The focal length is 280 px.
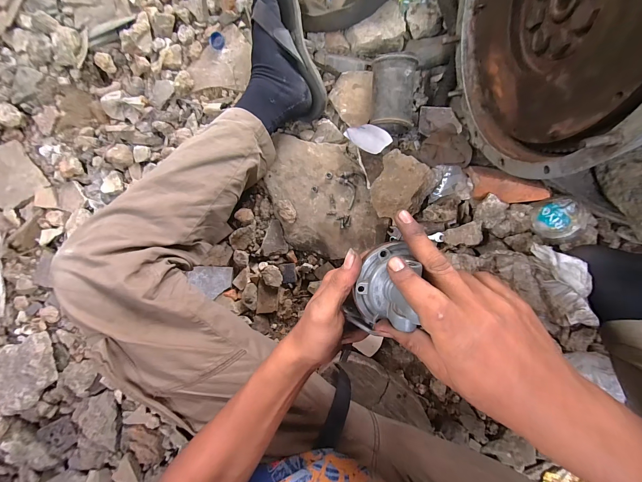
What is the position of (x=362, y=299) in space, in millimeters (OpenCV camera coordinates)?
(36, 51, 239)

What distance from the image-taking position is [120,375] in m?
0.32

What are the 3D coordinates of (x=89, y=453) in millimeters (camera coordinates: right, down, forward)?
(-479, 440, 574)

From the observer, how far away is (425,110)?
0.52m

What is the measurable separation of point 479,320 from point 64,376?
2.578ft

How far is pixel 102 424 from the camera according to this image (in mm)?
567

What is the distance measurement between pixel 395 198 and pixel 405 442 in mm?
379

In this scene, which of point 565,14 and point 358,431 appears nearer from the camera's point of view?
point 565,14

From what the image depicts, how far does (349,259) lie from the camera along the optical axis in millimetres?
230

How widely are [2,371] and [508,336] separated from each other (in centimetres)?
88.5

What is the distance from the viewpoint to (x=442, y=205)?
19.85 inches

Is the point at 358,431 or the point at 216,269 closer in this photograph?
the point at 358,431

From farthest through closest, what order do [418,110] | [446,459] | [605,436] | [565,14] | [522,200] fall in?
[418,110] > [522,200] > [446,459] > [565,14] > [605,436]

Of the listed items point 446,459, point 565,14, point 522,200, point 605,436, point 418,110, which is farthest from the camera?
point 418,110

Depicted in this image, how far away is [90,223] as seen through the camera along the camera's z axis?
338 mm

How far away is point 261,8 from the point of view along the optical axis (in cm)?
45.1

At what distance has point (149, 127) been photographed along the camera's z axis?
0.60 m

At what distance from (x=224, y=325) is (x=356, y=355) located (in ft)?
0.87

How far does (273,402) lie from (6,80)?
2.841ft

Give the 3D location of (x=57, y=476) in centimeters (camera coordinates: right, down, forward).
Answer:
(-55.8, 49.7, 58.5)

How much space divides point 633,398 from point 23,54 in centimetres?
121.7

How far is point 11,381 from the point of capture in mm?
562

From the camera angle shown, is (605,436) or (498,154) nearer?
(605,436)
